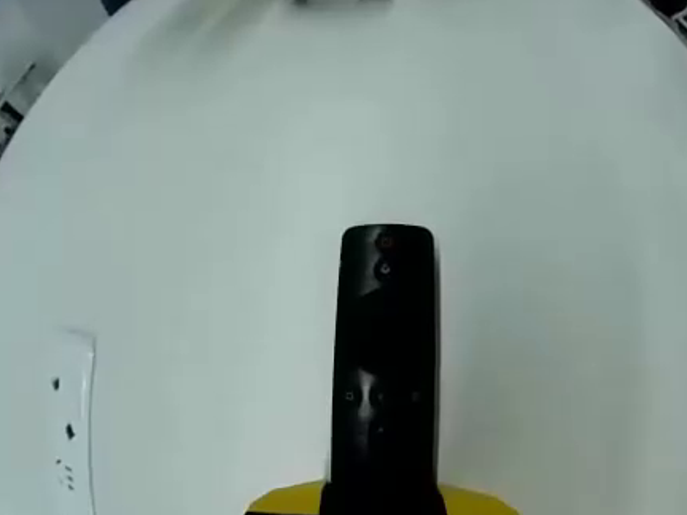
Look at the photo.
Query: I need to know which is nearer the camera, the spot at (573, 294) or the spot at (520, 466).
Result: the spot at (520, 466)
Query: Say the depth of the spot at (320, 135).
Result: 18.2 centimetres
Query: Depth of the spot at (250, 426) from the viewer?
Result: 12.9 centimetres
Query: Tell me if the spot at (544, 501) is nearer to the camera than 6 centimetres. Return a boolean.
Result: false
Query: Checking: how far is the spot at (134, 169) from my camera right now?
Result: 20.7 centimetres
